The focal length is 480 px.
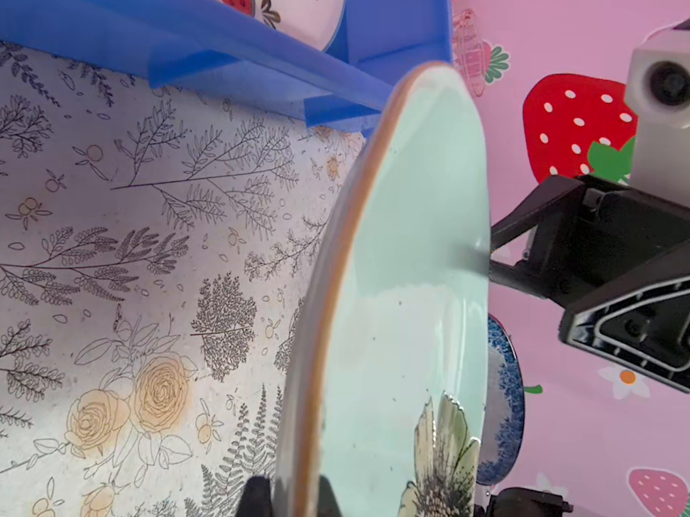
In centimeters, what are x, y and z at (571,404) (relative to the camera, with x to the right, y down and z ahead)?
(33.9, 20.7, 79.2)

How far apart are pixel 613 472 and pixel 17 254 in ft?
2.743

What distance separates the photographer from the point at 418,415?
7.32 inches

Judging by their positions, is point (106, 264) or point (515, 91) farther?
point (515, 91)

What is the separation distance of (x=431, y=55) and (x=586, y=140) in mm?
444

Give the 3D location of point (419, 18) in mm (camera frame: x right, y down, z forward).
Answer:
(63, -196, 414)

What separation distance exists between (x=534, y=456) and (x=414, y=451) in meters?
0.730

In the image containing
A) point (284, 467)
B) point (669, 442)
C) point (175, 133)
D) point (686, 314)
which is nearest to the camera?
point (284, 467)

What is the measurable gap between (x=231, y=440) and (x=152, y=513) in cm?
6.5

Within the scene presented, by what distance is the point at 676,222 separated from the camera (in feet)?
0.781

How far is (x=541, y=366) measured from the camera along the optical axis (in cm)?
80.7

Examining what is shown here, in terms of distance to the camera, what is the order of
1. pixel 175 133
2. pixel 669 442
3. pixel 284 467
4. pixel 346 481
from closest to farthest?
1. pixel 284 467
2. pixel 346 481
3. pixel 175 133
4. pixel 669 442

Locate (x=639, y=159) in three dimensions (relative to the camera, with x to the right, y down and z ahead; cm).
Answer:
(14.8, -4.8, 26.0)

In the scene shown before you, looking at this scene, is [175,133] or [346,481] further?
[175,133]

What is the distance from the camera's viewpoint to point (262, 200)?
0.341 m

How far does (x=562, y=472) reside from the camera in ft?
2.638

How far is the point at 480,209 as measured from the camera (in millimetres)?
214

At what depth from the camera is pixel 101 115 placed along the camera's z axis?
22.8 cm

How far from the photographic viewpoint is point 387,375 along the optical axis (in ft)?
0.526

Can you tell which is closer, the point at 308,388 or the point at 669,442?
the point at 308,388

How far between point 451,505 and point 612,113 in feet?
2.270

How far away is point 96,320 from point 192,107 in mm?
131

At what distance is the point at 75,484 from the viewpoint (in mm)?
218
